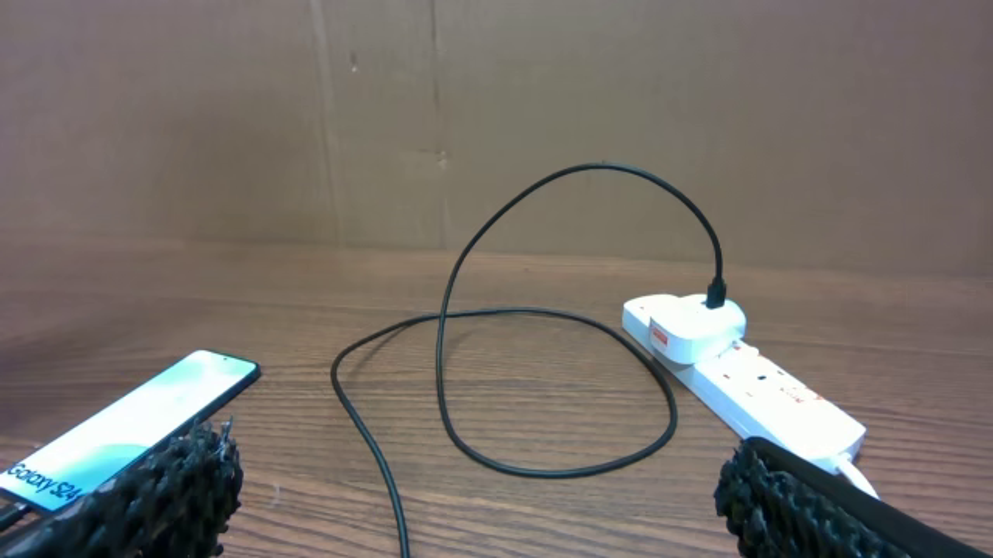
1. Would the white adaptor at 691,334 remain out ahead of the end effector after it moves 20 cm forward? Return a boolean.
True
2. What is the projected distance from the fingertips to the phone at 67,470 along the approach direction?
I'd say 16.7 cm.
3. vertical offset, wrist-cam image, gripper line to the phone at 67,470
Shift 17.7 cm down to line up.
4. how far sideways is the phone at 67,470 from the tool tip
Should be 27.5 cm left.
